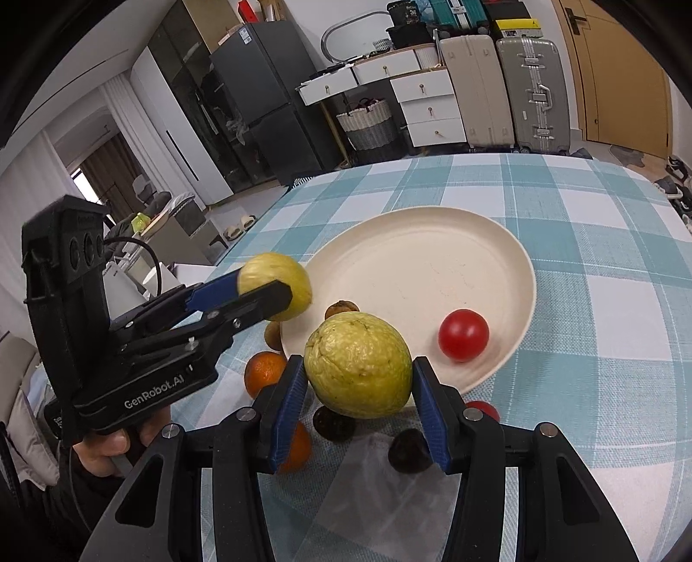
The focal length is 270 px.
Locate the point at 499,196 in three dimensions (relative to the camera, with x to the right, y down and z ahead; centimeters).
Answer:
(17.7, -12.8, 28.3)

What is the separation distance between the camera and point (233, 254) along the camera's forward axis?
0.444 meters

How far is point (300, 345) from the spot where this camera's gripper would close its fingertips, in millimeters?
93

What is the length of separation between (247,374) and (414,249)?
0.193 meters

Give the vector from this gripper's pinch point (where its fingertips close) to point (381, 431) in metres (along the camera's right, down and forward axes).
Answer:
(0.014, 0.052, 0.032)

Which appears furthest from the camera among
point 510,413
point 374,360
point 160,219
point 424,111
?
point 424,111

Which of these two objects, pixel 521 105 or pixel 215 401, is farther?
pixel 521 105

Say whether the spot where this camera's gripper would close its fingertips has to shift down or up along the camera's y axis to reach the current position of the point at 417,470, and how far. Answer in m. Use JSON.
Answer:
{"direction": "down", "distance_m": 0.062}

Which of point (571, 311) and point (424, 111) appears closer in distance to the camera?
point (571, 311)

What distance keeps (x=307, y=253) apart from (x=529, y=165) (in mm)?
368

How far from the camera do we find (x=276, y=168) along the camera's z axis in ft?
7.063

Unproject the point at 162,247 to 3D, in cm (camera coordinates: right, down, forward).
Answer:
(-94.9, -24.7, 100.8)

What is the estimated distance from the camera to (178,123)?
2044 millimetres

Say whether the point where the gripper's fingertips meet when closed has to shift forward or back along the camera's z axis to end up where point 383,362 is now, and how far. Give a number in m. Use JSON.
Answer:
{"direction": "back", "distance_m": 0.025}

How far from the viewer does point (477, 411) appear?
76mm

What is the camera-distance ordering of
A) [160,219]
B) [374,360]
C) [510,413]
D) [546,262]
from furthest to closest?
1. [160,219]
2. [546,262]
3. [510,413]
4. [374,360]

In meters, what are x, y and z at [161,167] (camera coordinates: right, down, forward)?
(-2.605, -1.739, 2.442)

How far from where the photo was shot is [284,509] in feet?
0.460

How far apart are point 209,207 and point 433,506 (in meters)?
4.123

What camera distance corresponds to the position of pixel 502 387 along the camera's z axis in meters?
0.150

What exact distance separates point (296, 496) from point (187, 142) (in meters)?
3.554

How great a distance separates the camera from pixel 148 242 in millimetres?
939

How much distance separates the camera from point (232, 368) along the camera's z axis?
0.253 meters

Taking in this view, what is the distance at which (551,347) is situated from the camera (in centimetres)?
15.0

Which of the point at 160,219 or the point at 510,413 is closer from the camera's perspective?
the point at 510,413

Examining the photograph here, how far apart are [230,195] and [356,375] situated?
3490 millimetres

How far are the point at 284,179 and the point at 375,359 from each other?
252.5 cm
